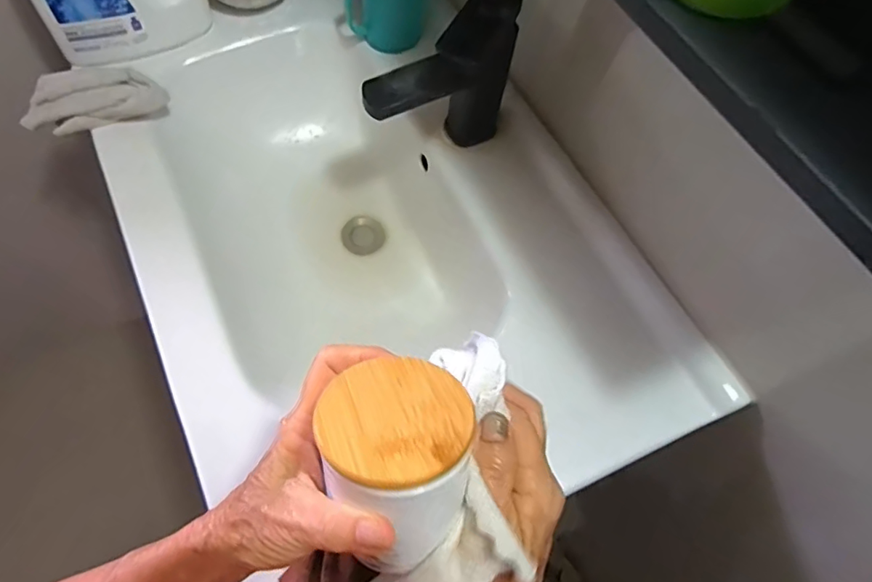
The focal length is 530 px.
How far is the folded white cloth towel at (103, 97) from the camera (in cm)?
62.2
